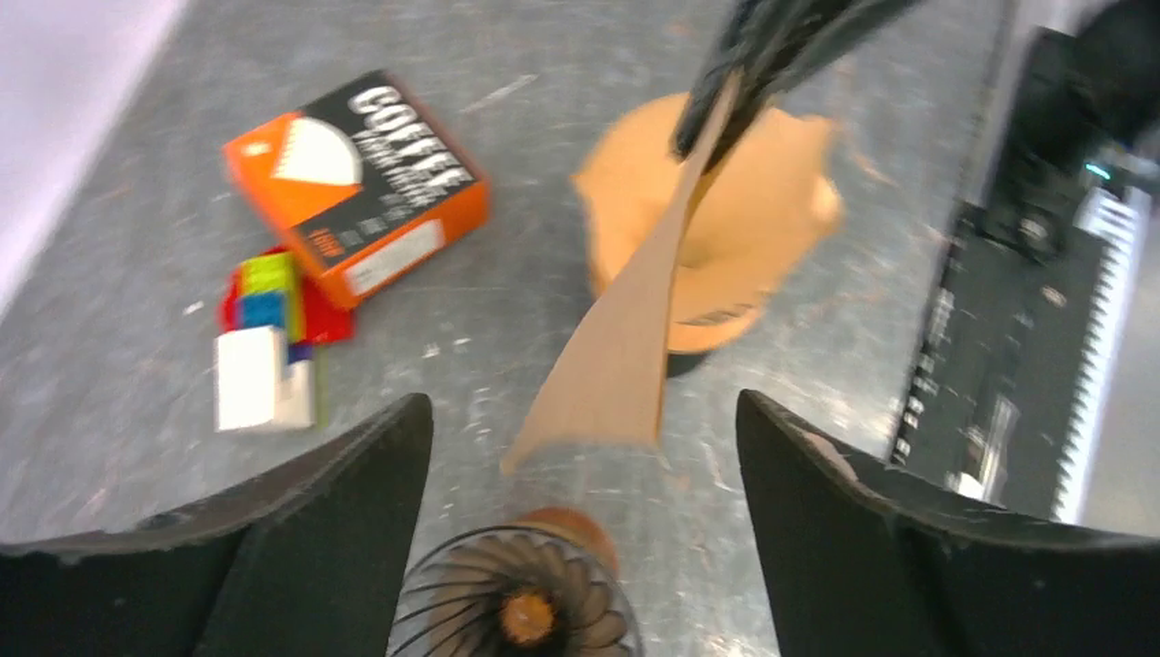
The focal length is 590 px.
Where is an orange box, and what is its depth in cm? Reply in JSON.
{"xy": [356, 177], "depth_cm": 42.2}
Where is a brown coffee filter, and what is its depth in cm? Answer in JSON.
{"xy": [766, 212], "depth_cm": 27.1}
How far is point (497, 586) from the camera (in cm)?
29.8
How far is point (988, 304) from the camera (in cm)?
45.5
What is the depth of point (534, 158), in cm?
49.8
